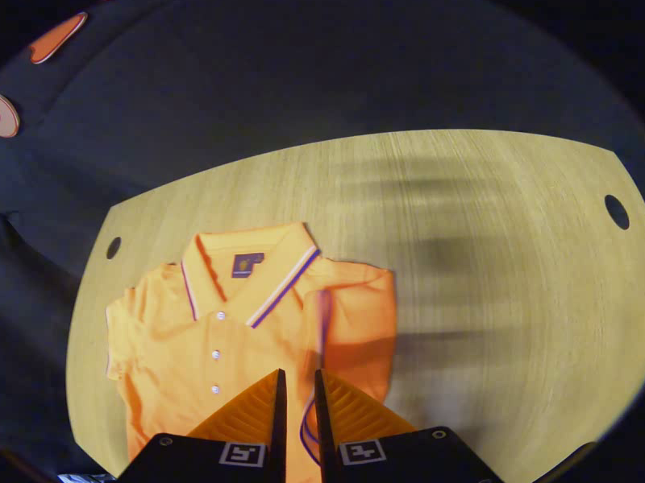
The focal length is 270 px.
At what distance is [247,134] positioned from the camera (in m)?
0.310

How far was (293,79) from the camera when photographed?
21.8 centimetres

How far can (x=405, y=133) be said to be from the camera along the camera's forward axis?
301 millimetres

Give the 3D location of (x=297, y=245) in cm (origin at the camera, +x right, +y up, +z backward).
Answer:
(-2.5, -0.4, -25.5)

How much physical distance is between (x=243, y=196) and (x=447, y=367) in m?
0.321

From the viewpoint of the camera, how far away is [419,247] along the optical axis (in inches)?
9.02

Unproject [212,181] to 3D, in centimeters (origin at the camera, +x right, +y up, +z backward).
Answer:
(-16.9, 11.1, -37.2)

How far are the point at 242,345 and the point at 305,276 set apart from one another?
0.321 feet

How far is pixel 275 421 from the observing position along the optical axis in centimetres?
8.0

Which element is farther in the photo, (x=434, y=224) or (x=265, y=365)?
(x=434, y=224)

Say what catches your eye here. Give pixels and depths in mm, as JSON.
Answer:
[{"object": "orange polo shirt", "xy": [193, 347], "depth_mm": 232}, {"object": "wooden table", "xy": [499, 234], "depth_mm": 209}]

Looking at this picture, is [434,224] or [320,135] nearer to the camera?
[434,224]

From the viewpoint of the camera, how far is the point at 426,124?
0.916 feet

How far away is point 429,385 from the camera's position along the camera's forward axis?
0.546ft

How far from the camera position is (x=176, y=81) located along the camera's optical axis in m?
0.197

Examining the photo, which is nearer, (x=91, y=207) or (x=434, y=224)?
(x=434, y=224)

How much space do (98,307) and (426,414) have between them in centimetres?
52.9

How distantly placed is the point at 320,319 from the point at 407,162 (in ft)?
0.719
